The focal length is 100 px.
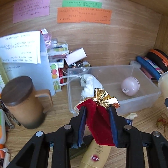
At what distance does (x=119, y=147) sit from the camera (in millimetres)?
60

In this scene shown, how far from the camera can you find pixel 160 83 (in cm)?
14.8

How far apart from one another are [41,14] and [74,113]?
0.34m

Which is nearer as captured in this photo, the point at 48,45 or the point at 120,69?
the point at 48,45

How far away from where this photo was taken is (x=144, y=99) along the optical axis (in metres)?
0.21

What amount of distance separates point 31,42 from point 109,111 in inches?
7.46

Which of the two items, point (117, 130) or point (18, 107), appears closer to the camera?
point (117, 130)

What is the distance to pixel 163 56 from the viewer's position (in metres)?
0.33

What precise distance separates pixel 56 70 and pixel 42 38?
0.11 m

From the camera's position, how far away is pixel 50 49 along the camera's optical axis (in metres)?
0.26

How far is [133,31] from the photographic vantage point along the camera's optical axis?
0.36m

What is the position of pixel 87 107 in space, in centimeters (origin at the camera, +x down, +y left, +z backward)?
(3.2, -0.4, -12.5)

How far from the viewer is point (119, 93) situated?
31.7 cm

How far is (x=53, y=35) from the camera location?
311 millimetres

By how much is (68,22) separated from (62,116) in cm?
31.5

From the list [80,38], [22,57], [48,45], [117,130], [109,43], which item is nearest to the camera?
[117,130]

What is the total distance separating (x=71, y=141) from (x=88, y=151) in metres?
0.13

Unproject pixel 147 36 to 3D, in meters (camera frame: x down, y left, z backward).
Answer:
(-0.260, -0.331, -0.382)

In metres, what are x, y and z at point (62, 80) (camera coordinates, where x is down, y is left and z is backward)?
(-0.012, 0.072, -0.313)

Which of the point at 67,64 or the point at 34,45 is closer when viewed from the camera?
the point at 34,45

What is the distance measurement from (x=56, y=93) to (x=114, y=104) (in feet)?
0.79

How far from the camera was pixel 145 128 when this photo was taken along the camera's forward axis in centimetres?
20.7

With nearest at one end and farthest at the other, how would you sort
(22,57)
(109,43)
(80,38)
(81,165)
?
(81,165) → (22,57) → (80,38) → (109,43)
